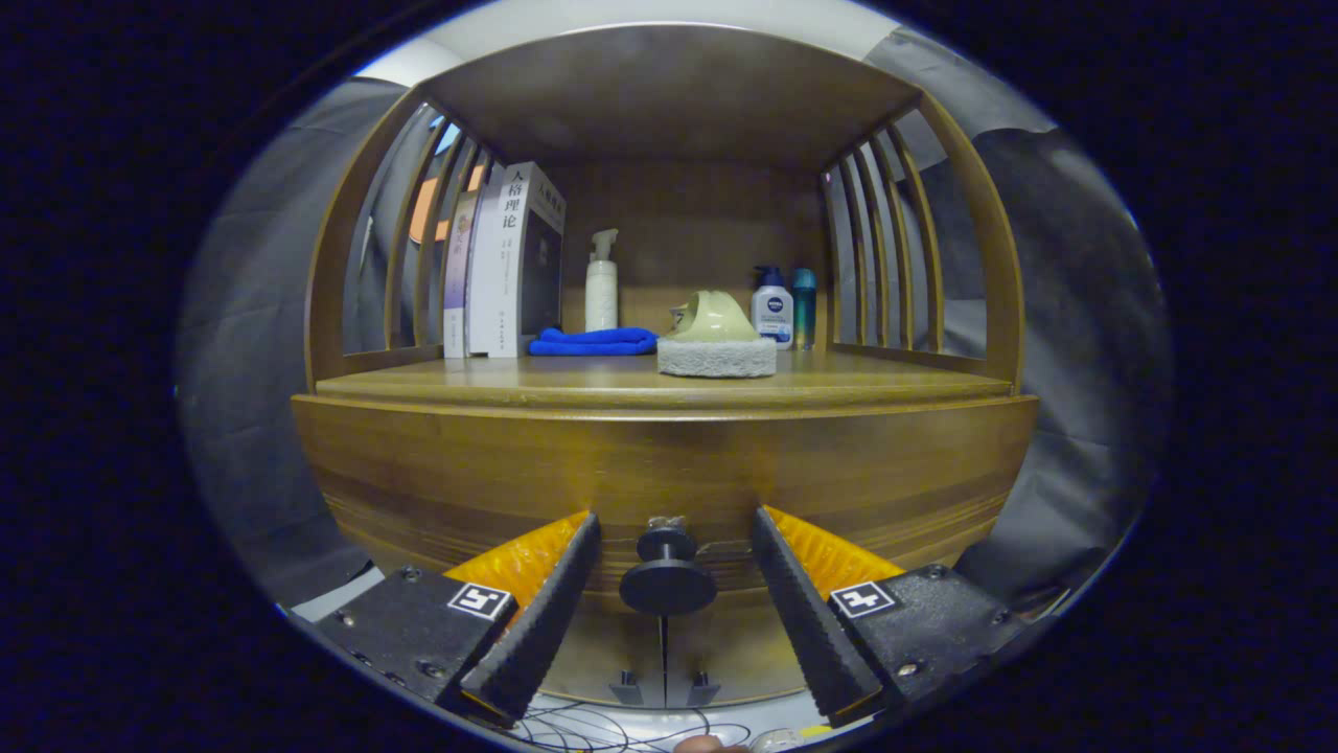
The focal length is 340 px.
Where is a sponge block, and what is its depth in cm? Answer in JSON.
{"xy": [745, 357], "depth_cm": 17.3}
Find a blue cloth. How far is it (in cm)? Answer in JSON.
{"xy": [629, 341], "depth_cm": 34.9}
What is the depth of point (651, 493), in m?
0.141
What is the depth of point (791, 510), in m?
0.145
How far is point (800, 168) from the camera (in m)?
0.417
